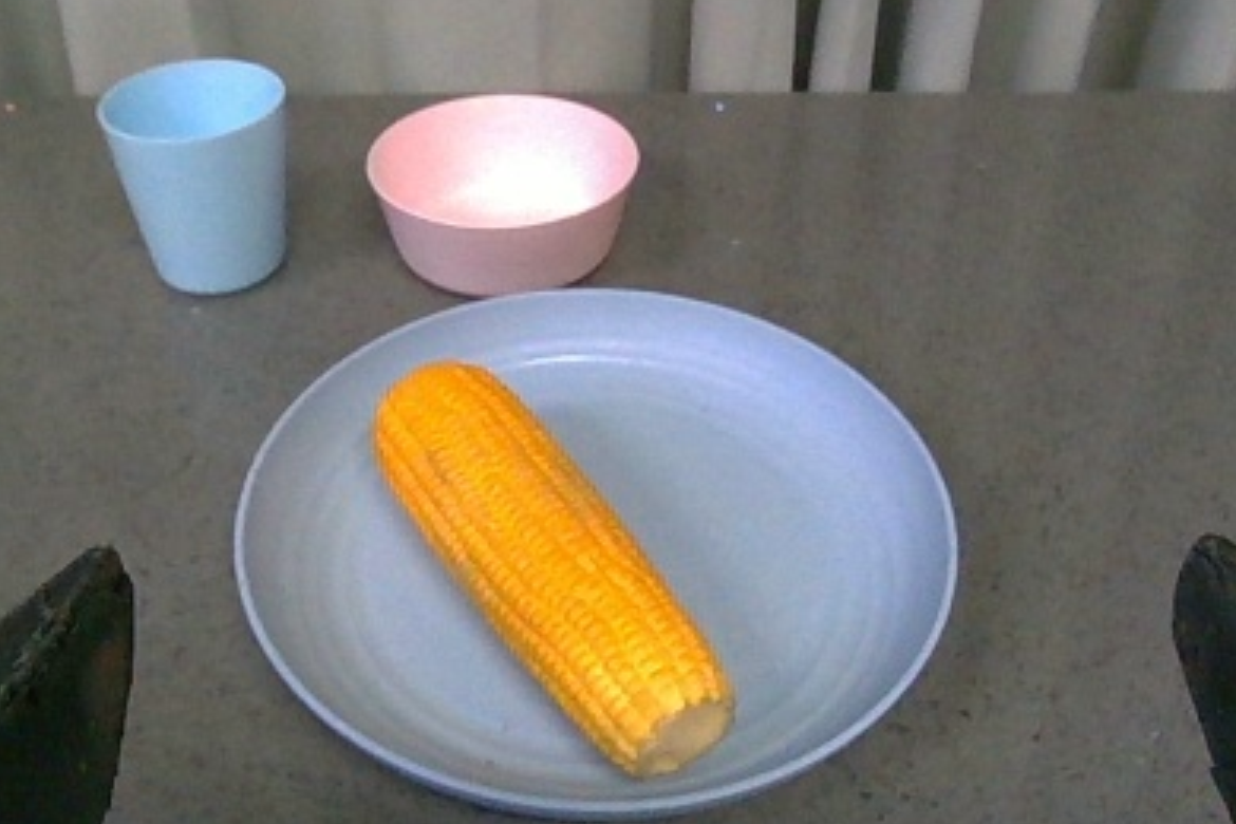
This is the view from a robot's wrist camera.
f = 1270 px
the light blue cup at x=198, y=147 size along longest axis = 10.1 centimetres
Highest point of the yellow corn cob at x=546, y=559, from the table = 4.7 centimetres
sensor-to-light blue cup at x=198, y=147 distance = 49.6 centimetres
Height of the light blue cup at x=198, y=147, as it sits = 8.3 centimetres
